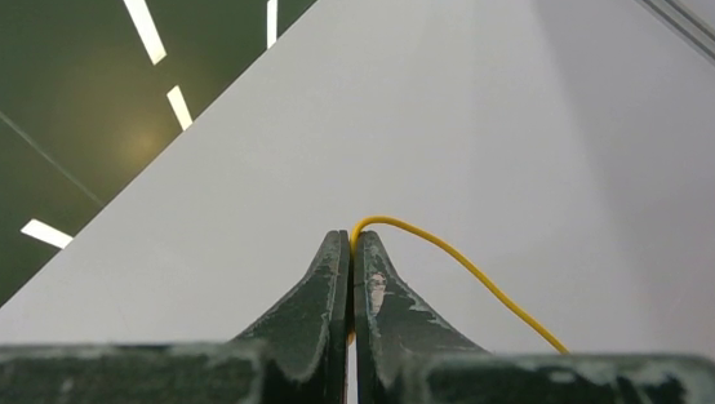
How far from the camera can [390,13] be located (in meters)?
0.83

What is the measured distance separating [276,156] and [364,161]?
122 mm

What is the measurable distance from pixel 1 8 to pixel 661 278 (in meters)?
2.04

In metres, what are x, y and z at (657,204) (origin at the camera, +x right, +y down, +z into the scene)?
(0.453, 0.003, 0.837)

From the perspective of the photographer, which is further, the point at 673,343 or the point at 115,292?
the point at 673,343

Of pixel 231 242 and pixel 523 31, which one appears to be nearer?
pixel 231 242

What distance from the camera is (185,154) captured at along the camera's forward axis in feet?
2.47

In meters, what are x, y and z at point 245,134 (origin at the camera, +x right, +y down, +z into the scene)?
(-0.154, -0.093, 0.768)

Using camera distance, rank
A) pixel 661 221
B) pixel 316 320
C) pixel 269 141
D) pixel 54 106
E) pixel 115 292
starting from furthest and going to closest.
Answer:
1. pixel 54 106
2. pixel 661 221
3. pixel 269 141
4. pixel 115 292
5. pixel 316 320

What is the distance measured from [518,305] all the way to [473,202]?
15.5 centimetres

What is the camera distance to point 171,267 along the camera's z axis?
72.2cm

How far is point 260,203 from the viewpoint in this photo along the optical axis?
75.3cm

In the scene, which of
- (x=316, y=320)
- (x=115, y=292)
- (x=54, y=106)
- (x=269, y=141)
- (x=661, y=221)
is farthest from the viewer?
(x=54, y=106)

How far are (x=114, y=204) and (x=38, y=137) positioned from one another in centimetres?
193.2

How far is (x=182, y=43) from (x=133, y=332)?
7.613ft

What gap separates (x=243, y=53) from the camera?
129.76 inches

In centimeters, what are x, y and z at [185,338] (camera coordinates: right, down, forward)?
(-21.6, 17.1, 70.9)

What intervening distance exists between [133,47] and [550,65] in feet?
6.91

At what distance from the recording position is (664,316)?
31.68 inches

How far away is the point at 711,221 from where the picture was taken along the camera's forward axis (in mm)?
843

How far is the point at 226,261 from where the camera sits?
734 millimetres

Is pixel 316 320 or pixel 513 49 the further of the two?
pixel 513 49

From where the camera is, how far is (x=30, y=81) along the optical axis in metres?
2.10
